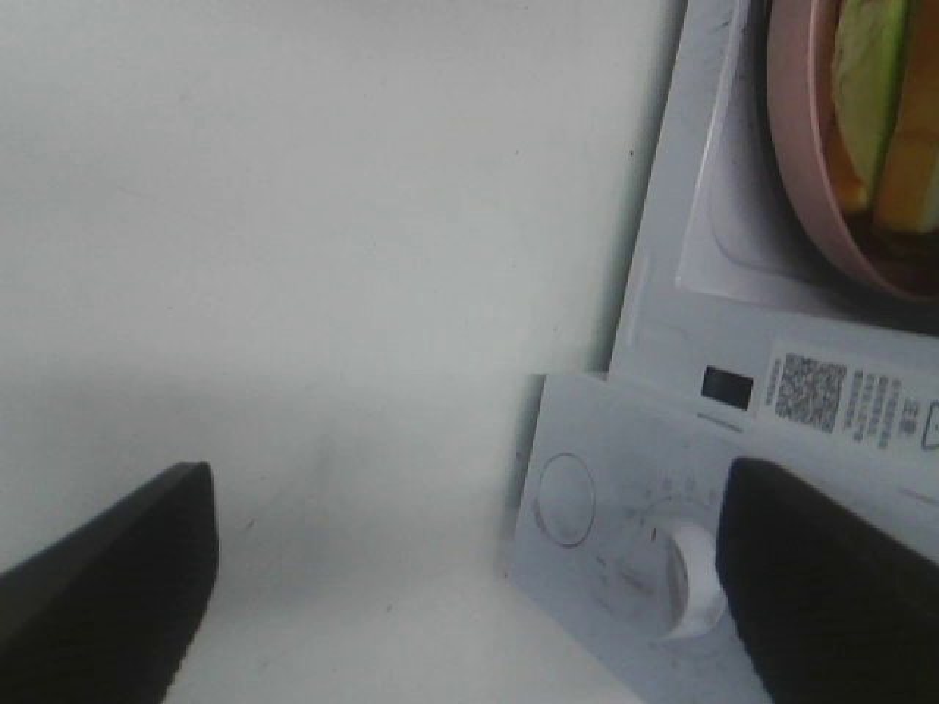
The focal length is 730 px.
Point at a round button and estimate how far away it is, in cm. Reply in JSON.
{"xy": [565, 502], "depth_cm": 30.1}
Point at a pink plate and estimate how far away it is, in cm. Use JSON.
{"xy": [803, 25], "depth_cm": 27.4}
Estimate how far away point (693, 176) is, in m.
0.300
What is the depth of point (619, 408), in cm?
28.2
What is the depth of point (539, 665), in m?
0.369
